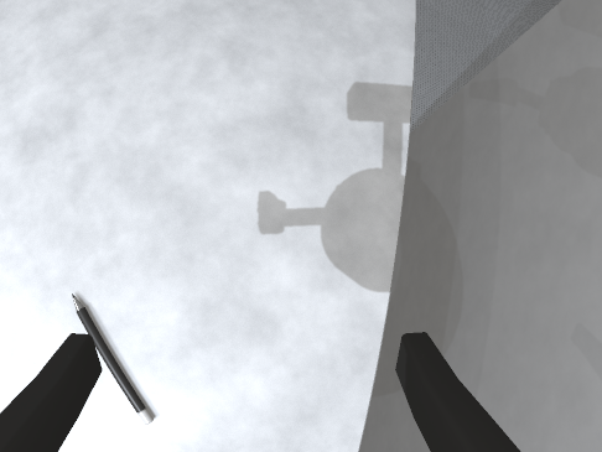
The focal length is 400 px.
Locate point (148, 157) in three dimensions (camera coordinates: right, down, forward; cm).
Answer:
(-14.9, -6.8, 36.9)

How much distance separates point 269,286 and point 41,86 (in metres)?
0.332

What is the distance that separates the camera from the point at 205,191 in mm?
374

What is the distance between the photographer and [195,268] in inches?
14.13

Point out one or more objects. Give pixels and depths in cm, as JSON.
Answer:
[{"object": "pen", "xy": [112, 363], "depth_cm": 31.7}]

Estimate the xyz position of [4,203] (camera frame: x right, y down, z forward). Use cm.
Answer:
(-29.9, -2.7, 32.8)

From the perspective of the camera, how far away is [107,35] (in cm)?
38.4

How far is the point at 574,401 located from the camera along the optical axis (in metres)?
0.369

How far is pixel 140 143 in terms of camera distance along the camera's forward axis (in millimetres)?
370

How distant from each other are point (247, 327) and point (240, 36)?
1.029 feet

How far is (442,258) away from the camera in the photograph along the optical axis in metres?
0.785

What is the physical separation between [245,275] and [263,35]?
0.269 metres

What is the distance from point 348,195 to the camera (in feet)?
1.325

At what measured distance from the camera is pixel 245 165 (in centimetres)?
38.8

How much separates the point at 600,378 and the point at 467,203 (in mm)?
446
